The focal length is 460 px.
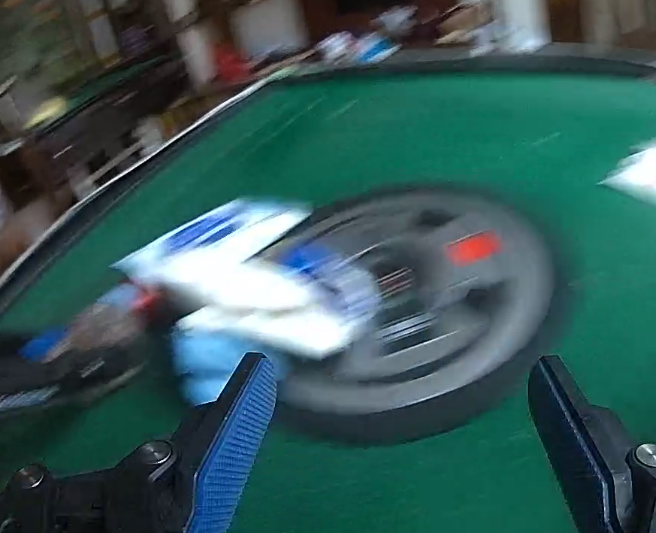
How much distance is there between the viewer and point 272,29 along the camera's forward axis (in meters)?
2.813

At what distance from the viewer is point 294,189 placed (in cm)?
44.4

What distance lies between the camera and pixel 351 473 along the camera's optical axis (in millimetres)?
204

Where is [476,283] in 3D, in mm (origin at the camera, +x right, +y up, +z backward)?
(90, -10, -275)

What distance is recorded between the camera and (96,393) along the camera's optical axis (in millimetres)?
297

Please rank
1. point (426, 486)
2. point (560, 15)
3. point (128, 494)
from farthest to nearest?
point (560, 15) → point (426, 486) → point (128, 494)

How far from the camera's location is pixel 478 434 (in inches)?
7.86

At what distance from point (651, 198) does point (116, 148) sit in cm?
257.1

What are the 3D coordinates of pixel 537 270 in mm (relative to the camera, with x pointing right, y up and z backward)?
(129, -3, -266)

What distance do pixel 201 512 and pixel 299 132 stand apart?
531mm

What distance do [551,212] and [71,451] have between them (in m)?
0.375

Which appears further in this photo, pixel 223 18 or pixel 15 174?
pixel 223 18

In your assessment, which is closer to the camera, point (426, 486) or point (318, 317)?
point (426, 486)

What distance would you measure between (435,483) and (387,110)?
17.87 inches

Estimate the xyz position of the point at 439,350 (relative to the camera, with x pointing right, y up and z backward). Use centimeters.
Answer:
(5.9, -4.6, -24.4)

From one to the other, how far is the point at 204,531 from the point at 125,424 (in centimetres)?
23.2

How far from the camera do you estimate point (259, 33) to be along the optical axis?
287.2cm

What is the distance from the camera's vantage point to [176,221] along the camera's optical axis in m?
0.468

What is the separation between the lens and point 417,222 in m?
0.339

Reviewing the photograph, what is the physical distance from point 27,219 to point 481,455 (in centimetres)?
254.3

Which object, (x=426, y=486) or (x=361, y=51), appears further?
(x=361, y=51)

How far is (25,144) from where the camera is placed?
90.0 cm

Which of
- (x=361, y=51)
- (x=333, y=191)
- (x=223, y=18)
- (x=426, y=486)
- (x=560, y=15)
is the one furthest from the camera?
(x=223, y=18)
